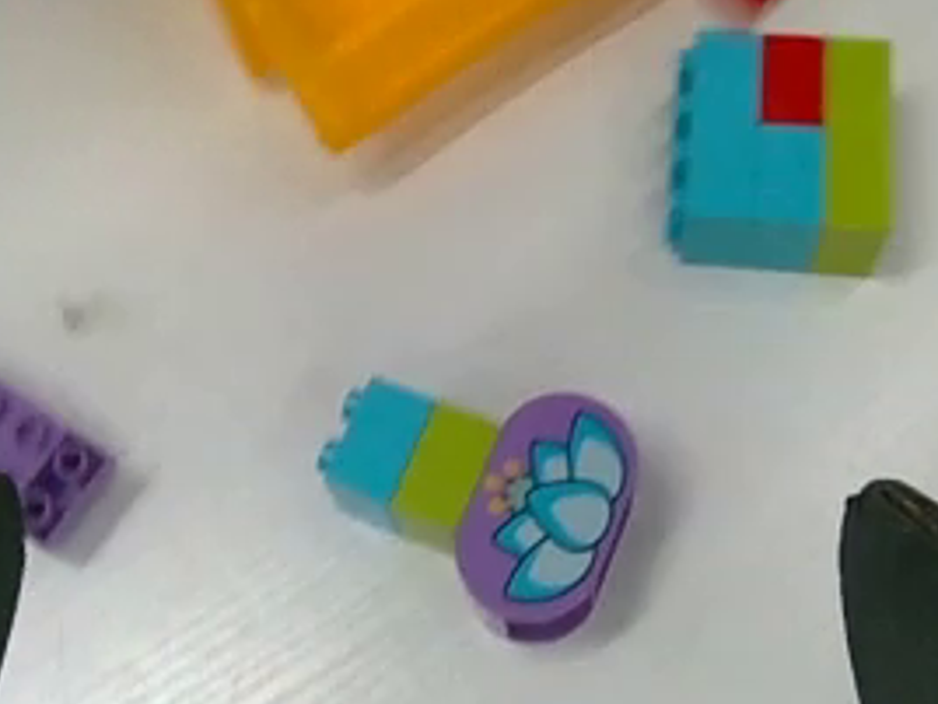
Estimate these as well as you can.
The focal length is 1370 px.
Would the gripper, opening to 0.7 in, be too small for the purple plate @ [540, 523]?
yes
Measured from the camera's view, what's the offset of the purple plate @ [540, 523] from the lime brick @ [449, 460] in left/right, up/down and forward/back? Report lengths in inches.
0.9 in right, then 0.6 in down, then 0.3 in back
